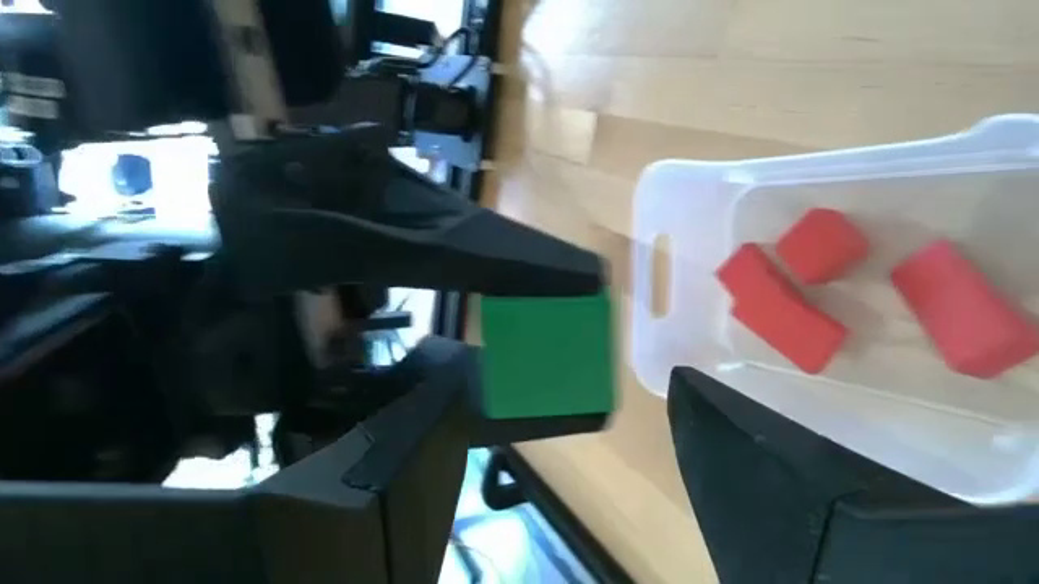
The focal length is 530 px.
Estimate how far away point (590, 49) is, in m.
0.48
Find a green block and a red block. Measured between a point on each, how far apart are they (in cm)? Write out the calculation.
Green block: pixel (546, 333), depth ≈ 12.1 cm
Red block: pixel (982, 333), depth ≈ 22.9 cm
Difference across the image ≈ 19.8 cm
Depth difference = 22.9 - 12.1 = 10.8 cm
Total distance = √(difference across the image² + depth difference²) = √(19.8² + 10.8²) = 22.6 cm
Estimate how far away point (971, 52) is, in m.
0.25
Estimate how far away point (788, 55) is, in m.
0.32
